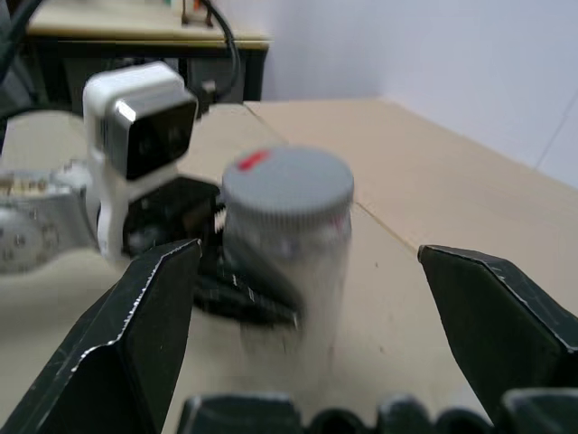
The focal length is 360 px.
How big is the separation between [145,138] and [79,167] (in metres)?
0.102

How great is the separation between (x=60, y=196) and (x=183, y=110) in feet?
0.343

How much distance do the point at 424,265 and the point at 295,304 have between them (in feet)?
0.226

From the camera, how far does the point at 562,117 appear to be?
0.548 meters

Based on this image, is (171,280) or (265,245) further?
(265,245)

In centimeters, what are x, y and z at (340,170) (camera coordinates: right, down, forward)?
(2.4, -1.9, 15.2)

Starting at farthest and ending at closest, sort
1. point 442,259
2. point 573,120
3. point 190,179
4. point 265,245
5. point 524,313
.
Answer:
point 573,120 → point 190,179 → point 265,245 → point 442,259 → point 524,313

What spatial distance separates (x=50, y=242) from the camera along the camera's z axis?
8.68 inches

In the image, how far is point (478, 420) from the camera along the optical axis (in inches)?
2.00

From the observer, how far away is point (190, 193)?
0.640ft

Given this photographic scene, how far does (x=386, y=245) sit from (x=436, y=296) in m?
0.294

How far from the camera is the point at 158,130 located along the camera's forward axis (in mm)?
163

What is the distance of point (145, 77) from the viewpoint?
16.2 centimetres

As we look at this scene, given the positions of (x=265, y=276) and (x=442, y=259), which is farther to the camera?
(x=265, y=276)

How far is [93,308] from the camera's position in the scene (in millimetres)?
63

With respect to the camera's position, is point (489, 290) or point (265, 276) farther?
point (265, 276)

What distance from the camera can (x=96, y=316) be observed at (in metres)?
0.061

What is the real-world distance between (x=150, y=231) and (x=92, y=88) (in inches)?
2.83

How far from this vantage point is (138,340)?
0.062 metres

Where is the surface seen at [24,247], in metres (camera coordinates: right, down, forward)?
(-0.157, 0.019, 0.213)

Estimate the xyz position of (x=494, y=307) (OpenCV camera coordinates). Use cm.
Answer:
(4.2, 1.9, 7.0)

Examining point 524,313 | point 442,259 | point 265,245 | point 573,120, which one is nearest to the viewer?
point 524,313

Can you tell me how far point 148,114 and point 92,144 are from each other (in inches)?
1.38
